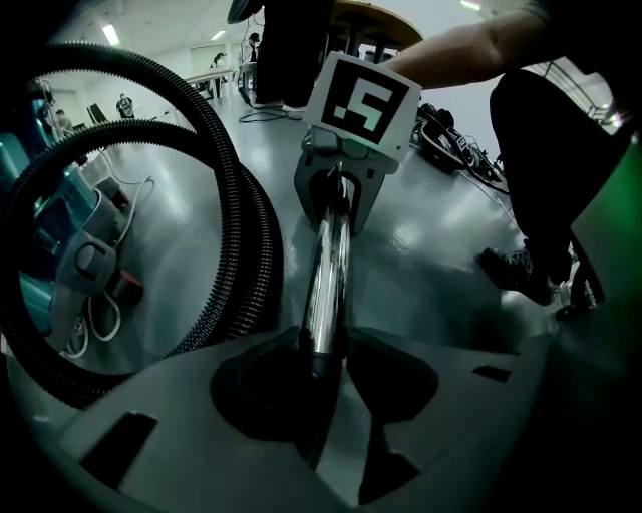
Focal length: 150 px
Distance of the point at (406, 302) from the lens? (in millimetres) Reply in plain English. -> Estimated at 209 millimetres.
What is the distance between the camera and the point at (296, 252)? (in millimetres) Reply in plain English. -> Somewhere near 230 millimetres.
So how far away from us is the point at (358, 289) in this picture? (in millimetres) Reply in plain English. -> Roughly 212 millimetres from the viewpoint.
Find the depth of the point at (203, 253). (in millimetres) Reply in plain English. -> The depth is 202 millimetres.
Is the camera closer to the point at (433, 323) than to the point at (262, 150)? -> Yep.
